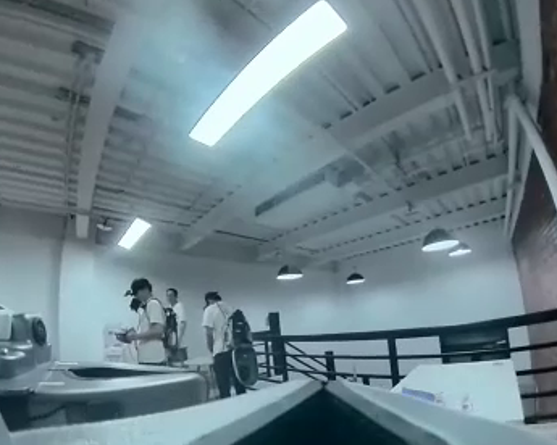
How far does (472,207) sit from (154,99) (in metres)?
5.61

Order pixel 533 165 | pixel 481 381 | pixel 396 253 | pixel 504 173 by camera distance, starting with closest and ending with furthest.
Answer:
1. pixel 481 381
2. pixel 533 165
3. pixel 504 173
4. pixel 396 253

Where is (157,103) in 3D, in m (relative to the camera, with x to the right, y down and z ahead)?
(-1.081, -1.054, 2.067)

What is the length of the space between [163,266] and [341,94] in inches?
171.38

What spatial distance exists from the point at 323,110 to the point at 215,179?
172.2cm

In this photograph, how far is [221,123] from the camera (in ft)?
5.12

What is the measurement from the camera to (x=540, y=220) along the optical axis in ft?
5.99

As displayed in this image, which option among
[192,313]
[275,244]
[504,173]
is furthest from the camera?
[275,244]

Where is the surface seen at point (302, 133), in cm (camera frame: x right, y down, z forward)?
(23.3, -94.7, 254.7)

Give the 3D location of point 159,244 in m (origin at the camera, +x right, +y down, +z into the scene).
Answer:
(-2.380, 0.379, 4.767)

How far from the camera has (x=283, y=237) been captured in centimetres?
542.1

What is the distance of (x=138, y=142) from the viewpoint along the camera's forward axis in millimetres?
2498

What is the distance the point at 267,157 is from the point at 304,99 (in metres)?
0.93

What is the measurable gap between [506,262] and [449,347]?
277.3 cm

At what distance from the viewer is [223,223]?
12.553 ft

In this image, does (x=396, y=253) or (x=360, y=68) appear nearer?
(x=360, y=68)

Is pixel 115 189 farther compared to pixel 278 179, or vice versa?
pixel 115 189

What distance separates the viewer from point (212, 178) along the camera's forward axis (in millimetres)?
3268

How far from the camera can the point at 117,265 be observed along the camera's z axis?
164.39 inches

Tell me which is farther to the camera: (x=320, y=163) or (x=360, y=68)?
(x=320, y=163)

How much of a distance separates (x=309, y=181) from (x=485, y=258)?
533.3cm

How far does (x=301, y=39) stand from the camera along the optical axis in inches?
41.27

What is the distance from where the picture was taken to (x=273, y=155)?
9.536 ft
